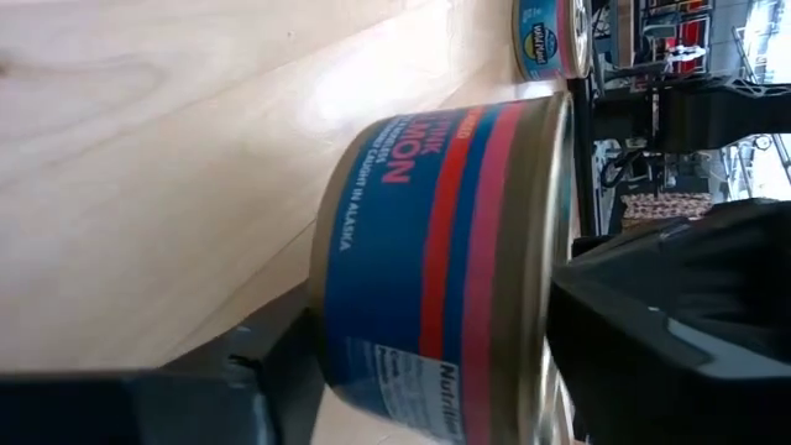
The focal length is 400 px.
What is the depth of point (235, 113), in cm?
10.9
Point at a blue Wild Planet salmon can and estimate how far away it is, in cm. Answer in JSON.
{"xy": [443, 220], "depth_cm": 7.4}
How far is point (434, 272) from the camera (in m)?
0.073
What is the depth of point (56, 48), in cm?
7.6
